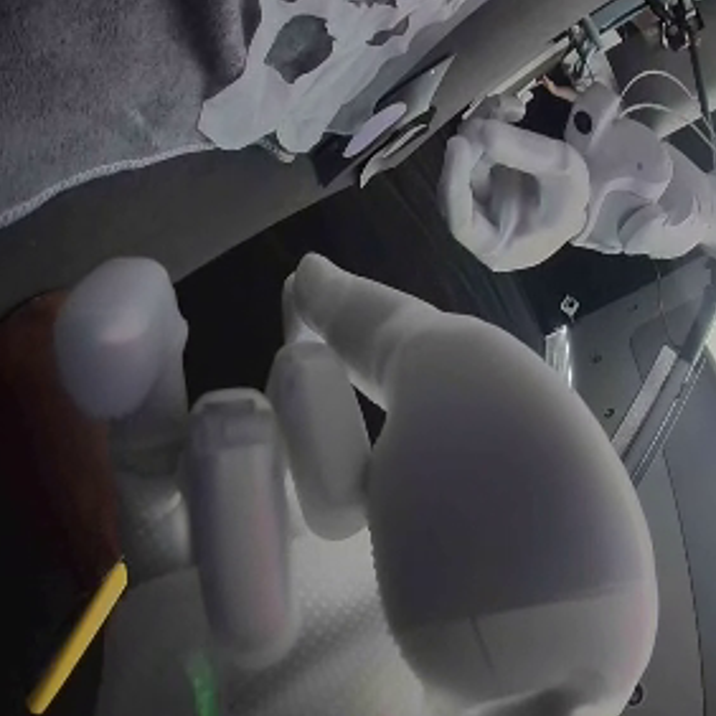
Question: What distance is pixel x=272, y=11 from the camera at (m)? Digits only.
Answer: 0.120

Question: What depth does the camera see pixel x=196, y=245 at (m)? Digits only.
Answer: 0.314

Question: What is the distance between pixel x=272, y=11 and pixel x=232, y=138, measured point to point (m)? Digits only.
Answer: 0.077

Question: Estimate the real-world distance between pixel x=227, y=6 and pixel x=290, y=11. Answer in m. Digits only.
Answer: 0.037

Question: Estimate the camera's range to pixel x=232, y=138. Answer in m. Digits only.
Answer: 0.185

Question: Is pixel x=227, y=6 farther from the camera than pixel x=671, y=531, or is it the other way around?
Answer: pixel x=671, y=531

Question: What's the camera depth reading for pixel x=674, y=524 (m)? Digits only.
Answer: 1.099

